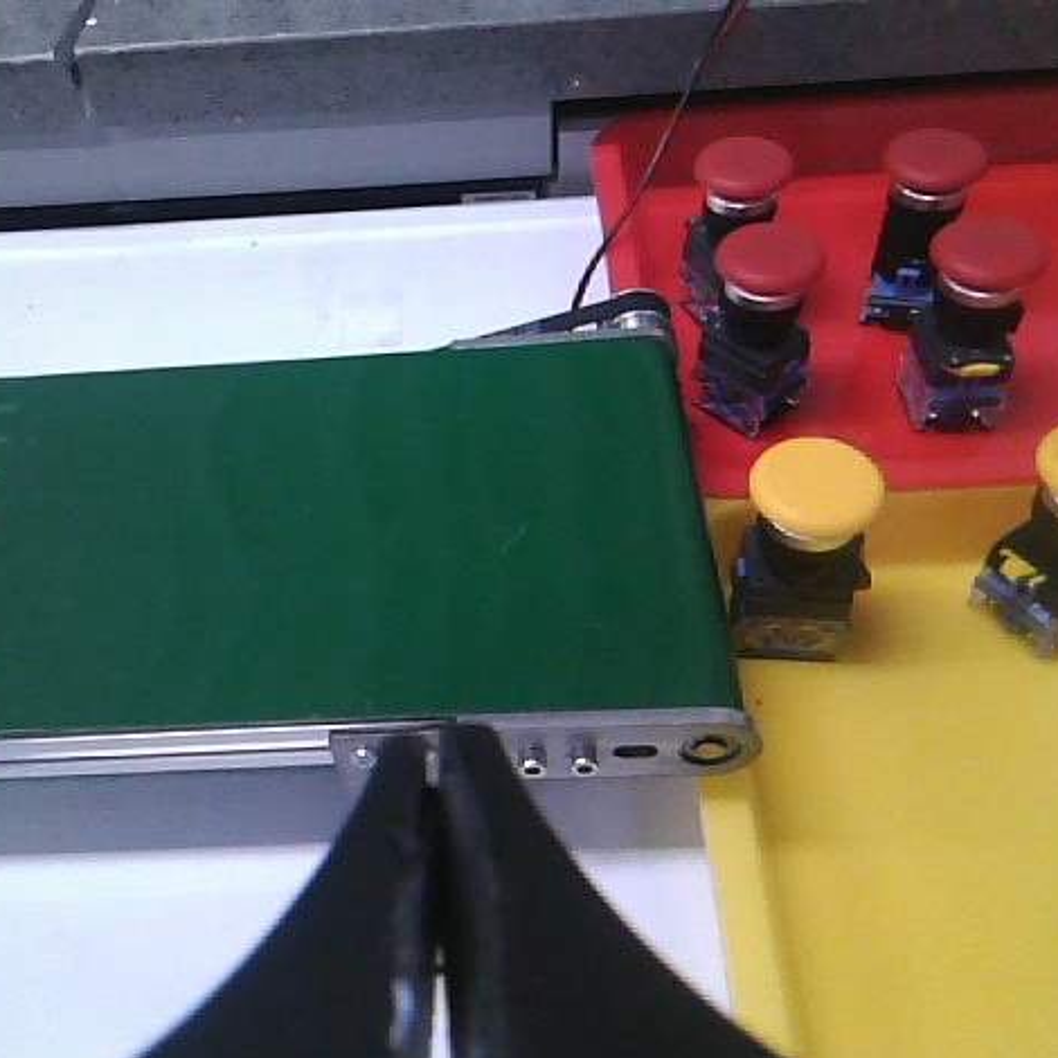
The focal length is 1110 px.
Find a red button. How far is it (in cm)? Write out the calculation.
Location: (746, 167)
Edges: (694, 168), (793, 168)
Size in the image = 793 − 694 = 99 px
True size ≈ 3.7 cm
Distance = focal length × true size ÷ size in the image = 1110 × 3.7 ÷ 99 = 41.5 cm
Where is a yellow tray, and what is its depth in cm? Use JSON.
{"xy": [937, 845], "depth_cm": 32.7}
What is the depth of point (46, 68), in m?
0.505
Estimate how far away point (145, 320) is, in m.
0.530
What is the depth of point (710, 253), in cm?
46.0
